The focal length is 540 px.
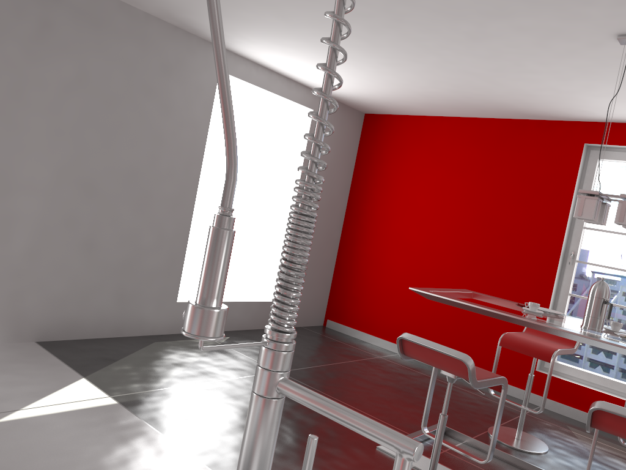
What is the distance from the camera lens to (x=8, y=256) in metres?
3.76

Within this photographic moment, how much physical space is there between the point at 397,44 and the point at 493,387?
240 centimetres

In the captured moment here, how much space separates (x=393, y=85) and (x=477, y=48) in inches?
55.1

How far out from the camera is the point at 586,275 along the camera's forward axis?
4875 mm

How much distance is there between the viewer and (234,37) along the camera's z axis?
14.5ft

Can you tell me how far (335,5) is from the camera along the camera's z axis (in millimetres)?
622

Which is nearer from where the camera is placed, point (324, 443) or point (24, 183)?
point (324, 443)

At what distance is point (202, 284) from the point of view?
0.54 m

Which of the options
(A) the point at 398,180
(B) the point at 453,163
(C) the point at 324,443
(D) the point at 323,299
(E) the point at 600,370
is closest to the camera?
(C) the point at 324,443

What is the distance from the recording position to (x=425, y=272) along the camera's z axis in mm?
5769

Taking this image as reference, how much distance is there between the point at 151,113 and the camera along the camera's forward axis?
439cm

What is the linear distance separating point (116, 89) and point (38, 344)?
6.49 ft

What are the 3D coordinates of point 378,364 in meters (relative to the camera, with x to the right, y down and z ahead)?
(0.64, 1.26, 5.27)

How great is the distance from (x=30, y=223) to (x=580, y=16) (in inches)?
145

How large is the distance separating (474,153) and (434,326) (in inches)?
72.0

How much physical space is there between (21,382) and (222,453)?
1348mm

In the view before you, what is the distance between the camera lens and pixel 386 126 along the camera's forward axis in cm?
626

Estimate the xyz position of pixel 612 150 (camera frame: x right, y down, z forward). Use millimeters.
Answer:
(2671, -750, 4839)

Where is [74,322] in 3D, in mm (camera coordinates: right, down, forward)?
(-1848, 681, 4207)

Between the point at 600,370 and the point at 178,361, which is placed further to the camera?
the point at 600,370

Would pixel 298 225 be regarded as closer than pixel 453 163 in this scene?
Yes

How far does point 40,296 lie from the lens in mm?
3971

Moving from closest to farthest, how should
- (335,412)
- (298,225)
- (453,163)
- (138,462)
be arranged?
1. (335,412)
2. (298,225)
3. (138,462)
4. (453,163)
